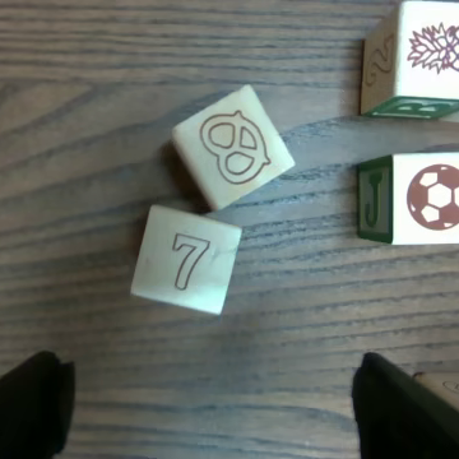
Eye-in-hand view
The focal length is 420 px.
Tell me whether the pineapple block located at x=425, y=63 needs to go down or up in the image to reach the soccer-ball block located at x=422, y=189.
Down.
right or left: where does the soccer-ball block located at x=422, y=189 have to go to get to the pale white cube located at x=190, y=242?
Left.
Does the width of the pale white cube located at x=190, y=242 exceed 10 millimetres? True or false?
True.
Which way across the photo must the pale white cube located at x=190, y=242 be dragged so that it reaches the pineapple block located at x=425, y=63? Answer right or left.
Right.
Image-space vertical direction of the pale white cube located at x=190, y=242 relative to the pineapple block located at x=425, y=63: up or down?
Down.
